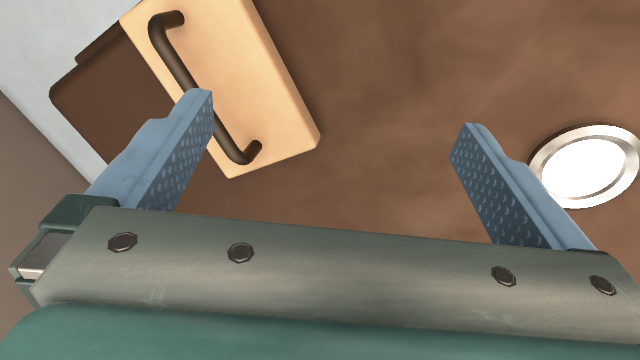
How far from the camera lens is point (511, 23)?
0.656ft

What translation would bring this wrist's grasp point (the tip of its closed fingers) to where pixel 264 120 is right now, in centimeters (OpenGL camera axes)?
(-5.0, 2.0, -9.5)

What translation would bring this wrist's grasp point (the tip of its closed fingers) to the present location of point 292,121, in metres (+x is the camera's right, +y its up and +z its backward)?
(-0.028, 0.018, -0.091)

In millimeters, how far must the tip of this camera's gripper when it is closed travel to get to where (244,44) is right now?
110

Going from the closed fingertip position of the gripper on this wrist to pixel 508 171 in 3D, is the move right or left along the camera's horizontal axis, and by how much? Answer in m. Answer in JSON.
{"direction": "right", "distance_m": 0.060}

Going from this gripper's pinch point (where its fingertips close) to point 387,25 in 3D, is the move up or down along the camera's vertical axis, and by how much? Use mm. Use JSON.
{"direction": "up", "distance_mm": 76}

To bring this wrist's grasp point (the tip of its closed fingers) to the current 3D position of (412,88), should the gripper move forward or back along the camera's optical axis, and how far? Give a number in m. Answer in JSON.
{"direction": "forward", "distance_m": 0.082}

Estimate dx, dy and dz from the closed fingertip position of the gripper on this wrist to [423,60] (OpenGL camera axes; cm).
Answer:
(6.1, 5.5, -7.1)

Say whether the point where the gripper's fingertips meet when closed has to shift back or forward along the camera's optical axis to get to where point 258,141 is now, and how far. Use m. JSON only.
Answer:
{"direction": "forward", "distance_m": 0.106}

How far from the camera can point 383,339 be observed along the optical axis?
0.166 feet

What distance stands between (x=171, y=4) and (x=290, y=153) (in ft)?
0.413

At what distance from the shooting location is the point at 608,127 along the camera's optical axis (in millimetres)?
214

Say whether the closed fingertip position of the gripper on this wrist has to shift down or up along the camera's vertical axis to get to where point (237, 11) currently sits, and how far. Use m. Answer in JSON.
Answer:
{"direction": "up", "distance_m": 0.081}

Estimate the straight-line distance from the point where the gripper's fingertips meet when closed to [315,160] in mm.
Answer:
132

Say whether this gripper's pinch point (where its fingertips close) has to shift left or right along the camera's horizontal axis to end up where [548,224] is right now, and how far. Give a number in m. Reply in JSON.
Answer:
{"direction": "right", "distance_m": 0.060}

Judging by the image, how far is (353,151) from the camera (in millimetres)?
269

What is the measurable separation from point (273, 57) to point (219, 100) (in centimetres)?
5.3

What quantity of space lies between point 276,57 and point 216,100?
0.056 metres

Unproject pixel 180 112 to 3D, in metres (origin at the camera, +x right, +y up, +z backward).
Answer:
(-0.051, 0.025, -0.121)

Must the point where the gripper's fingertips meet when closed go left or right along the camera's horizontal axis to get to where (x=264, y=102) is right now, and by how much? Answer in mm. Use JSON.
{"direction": "left", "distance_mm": 48}
